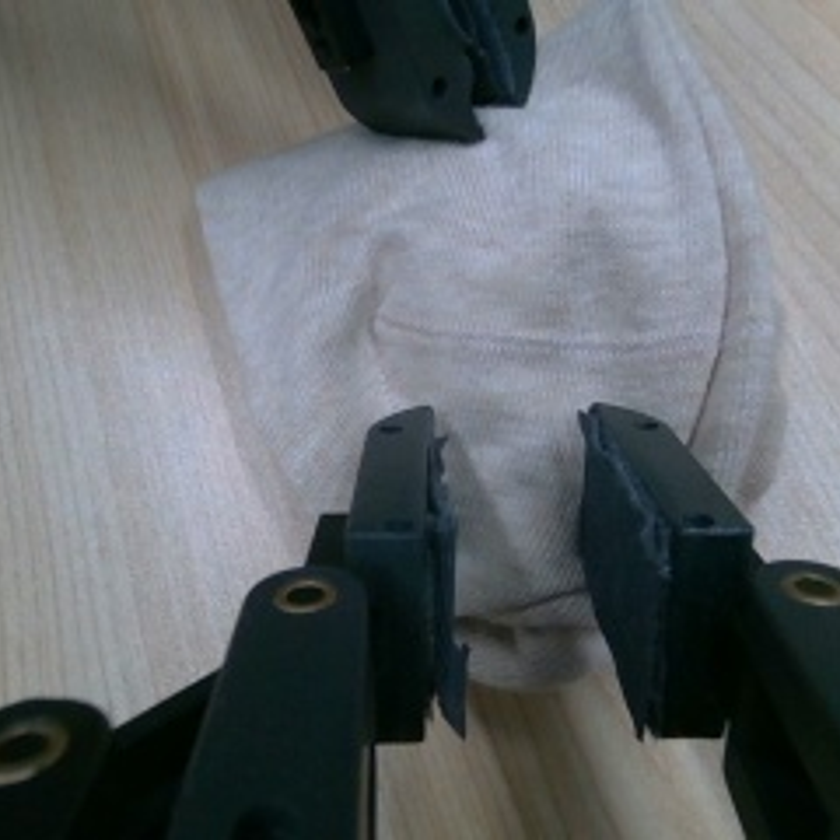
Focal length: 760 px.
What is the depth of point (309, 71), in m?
0.157
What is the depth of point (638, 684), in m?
0.074
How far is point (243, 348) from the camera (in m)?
0.107
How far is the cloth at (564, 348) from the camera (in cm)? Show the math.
Actual span ≈ 6.7 cm
Edges: (286, 475), (768, 256)
Apparent span = sqrt((768 - 286)^2 + (475 - 256)^2) = 529 px
Depth = focal length * actual span / apparent span = 760 * 6.7 / 529 = 9.6 cm
